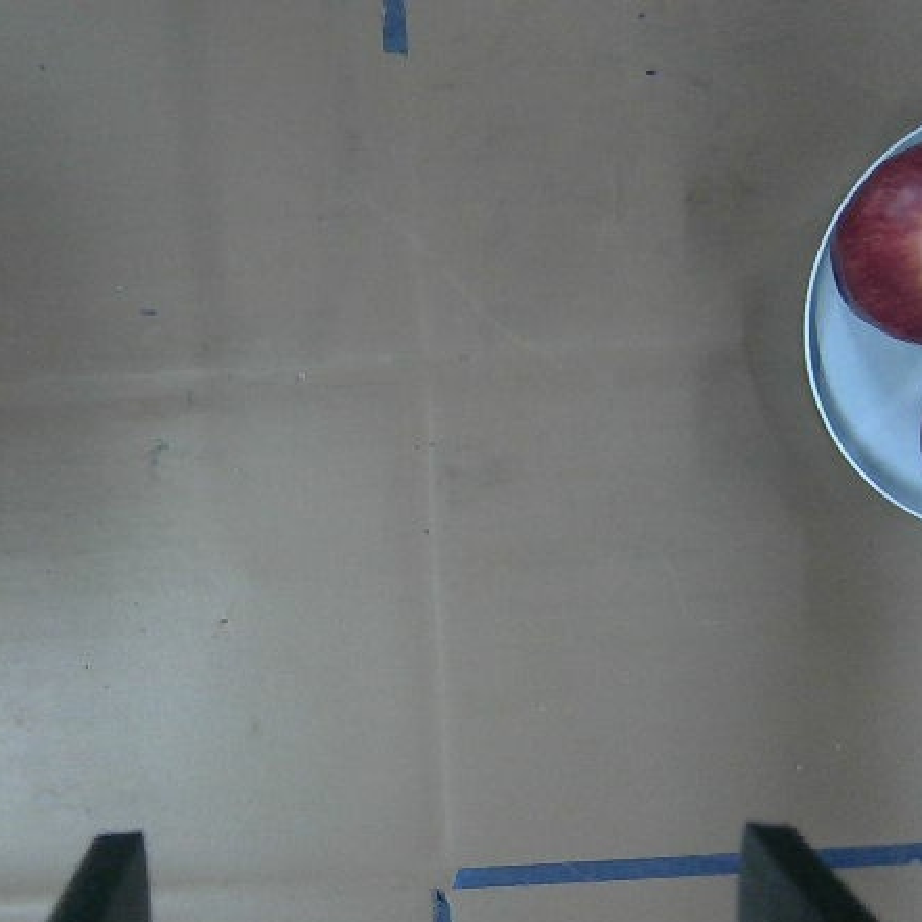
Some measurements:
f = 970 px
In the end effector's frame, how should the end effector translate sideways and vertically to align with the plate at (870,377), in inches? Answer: Move 8.0 inches right and 3.2 inches up.
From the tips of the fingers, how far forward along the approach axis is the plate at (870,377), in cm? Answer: 26.9 centimetres along the approach axis.
